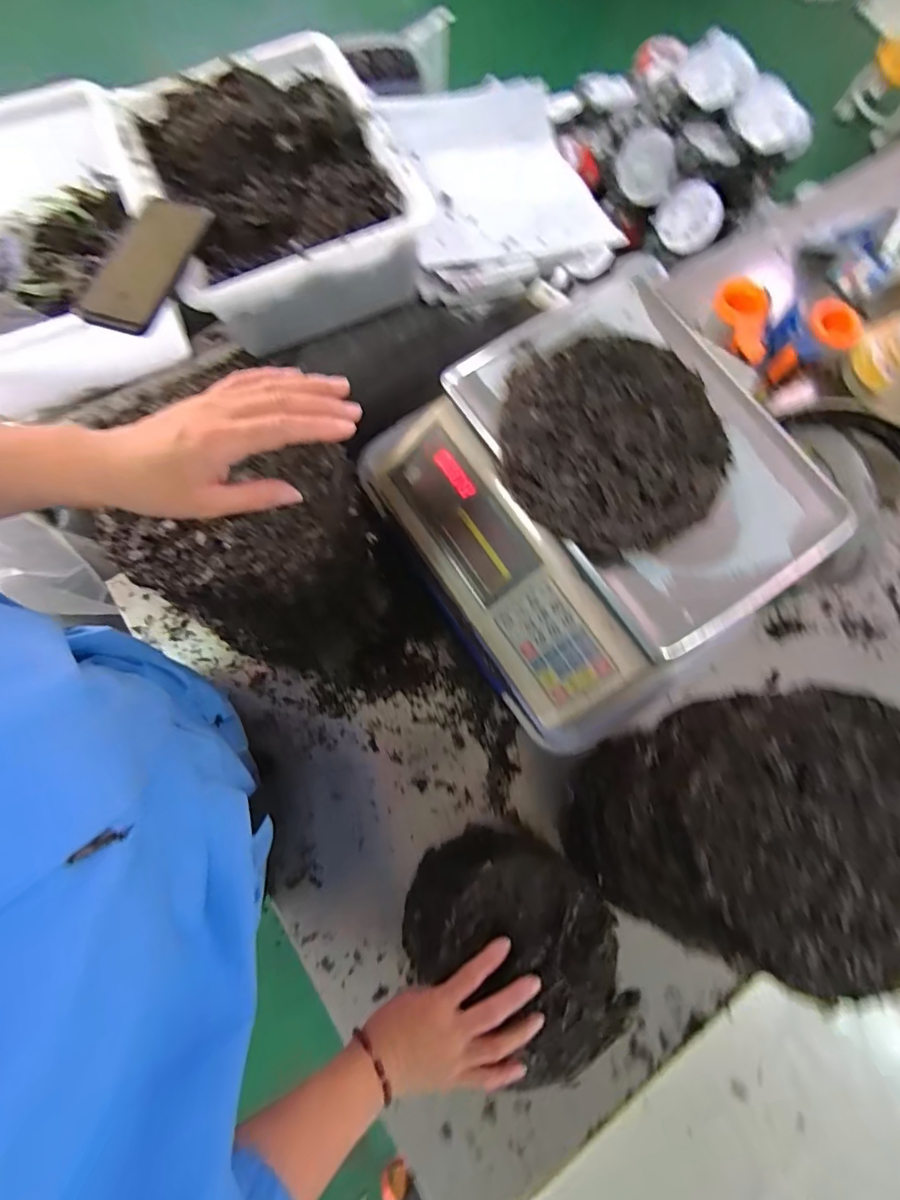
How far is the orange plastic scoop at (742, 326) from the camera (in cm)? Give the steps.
Opposite edges: (746, 277), (737, 356)
True size ~ 12.2 cm
Size in pixels = sqrt((746 - 737)**2 + (356 - 277)**2) = 80 px
Focal length ~ 500 px
Distance from the camera = focal length * true size / size in pixels = 500 * 12.2 / 80 = 76.2 cm
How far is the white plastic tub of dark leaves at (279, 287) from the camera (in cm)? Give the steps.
Opposite edges: (238, 56), (335, 332)
True size ~ 35.5 cm
Size in pixels = sqrt((335 - 238)**2 + (332 - 56)**2) = 293 px
Distance from the camera = focal length * true size / size in pixels = 500 * 35.5 / 293 = 60.6 cm
